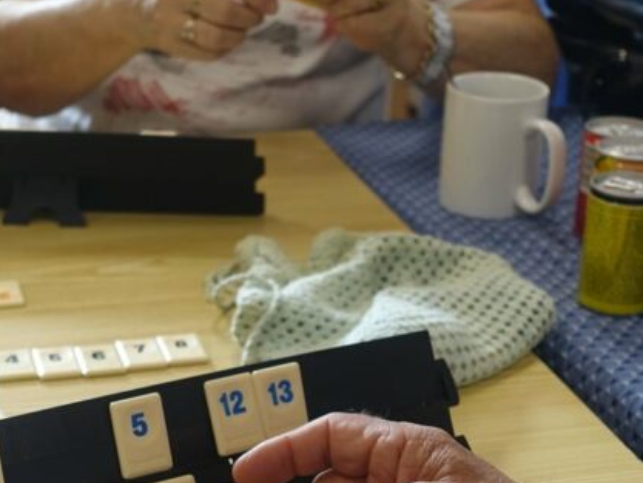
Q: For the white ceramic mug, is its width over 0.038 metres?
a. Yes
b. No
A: a
